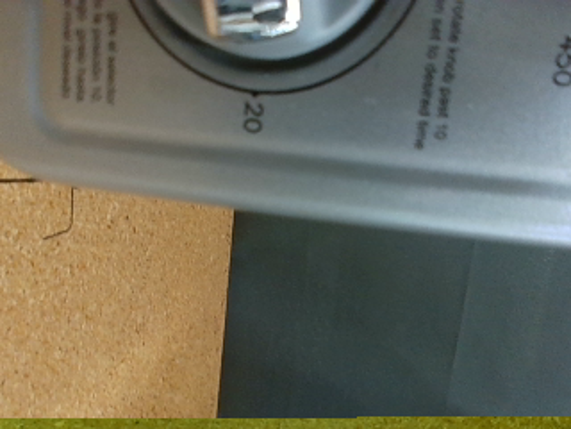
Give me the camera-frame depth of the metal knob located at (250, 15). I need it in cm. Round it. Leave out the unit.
6

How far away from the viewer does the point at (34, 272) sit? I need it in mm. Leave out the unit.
216

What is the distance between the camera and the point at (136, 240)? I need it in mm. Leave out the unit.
294

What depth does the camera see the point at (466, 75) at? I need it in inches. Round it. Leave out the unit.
3

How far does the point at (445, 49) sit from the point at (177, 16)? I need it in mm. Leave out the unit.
36

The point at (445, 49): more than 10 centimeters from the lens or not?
no

